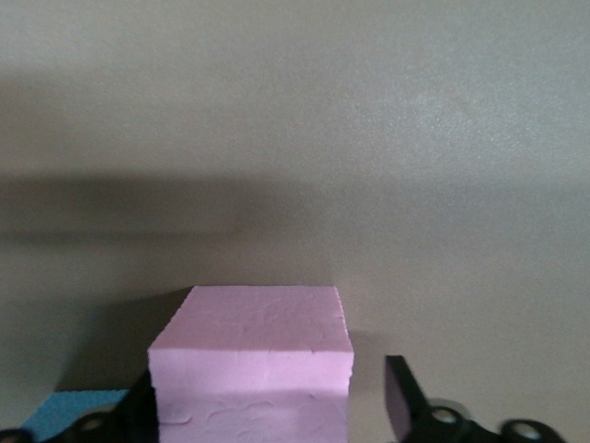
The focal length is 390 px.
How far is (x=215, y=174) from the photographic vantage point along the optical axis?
16.0cm

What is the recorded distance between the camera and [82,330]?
16.9 centimetres

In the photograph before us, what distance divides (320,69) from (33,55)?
4.44 inches

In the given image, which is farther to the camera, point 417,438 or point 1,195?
point 1,195

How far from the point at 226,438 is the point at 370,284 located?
0.282 ft

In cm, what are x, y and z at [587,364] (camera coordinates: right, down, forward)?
(14.2, 6.9, 18.0)

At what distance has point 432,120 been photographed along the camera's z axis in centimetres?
16.0

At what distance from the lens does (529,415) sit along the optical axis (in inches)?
7.23

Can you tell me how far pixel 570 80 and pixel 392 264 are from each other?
10.8 cm

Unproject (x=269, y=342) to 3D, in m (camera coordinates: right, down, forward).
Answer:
(-0.008, 0.036, 0.116)

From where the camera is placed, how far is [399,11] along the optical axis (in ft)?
0.502

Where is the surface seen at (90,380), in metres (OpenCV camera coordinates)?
(-0.092, 0.072, 0.173)

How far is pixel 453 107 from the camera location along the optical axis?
15.9cm

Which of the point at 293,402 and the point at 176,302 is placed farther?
the point at 176,302

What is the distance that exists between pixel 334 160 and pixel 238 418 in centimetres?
10.2

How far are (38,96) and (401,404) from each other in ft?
0.584

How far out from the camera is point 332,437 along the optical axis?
0.378 ft

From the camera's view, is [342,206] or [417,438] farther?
[342,206]

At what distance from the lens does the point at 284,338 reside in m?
0.118

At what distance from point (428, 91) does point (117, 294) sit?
0.157 m

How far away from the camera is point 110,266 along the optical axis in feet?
0.541
